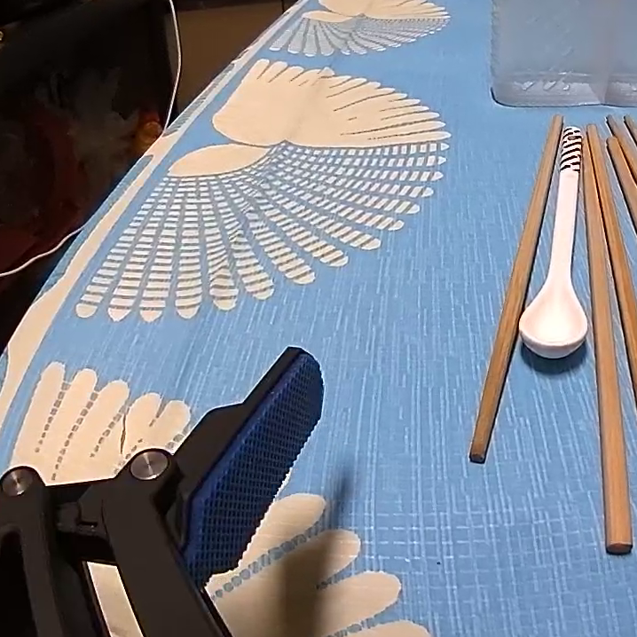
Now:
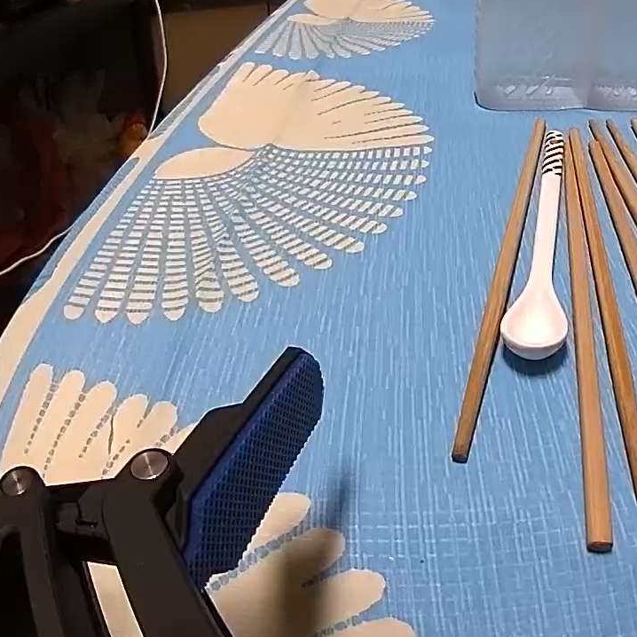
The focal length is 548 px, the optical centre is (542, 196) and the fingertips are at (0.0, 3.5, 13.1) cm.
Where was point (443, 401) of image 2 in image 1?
[461, 400]
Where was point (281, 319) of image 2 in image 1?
[296, 317]
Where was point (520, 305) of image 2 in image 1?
[538, 303]
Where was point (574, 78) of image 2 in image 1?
[591, 74]
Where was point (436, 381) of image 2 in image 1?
[454, 380]
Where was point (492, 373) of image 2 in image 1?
[511, 372]
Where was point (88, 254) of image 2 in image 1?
[101, 252]
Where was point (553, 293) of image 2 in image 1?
[572, 290]
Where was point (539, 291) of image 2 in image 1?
[558, 288]
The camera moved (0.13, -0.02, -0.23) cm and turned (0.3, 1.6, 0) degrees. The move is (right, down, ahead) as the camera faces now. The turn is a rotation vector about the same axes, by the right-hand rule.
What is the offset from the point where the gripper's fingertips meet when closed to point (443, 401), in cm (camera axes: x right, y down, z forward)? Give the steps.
Same point in image 1: (461, 400)
Lens distortion: too large to triangulate
Depth ≈ 16.0 cm
Right of the camera ≈ -3.1 cm
Down from the camera ≈ 6.4 cm
From the fingertips = (right, down, depth) - fingertips = (-3.1, 6.4, 16.0) - (0.0, 3.5, 13.1) = (-3.1, 2.9, 2.9) cm
If I closed now, would that point be between the fingertips? no
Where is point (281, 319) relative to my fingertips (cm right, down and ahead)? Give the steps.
Same point in image 1: (296, 317)
Lens distortion: too large to triangulate
Depth ≈ 17.9 cm
Right of the camera ≈ -9.5 cm
Down from the camera ≈ 4.5 cm
From the fingertips = (right, down, depth) - fingertips = (-9.5, 4.5, 17.9) - (0.0, 3.5, 13.1) = (-9.5, 1.0, 4.8) cm
If I closed now, would that point be between the fingertips? no
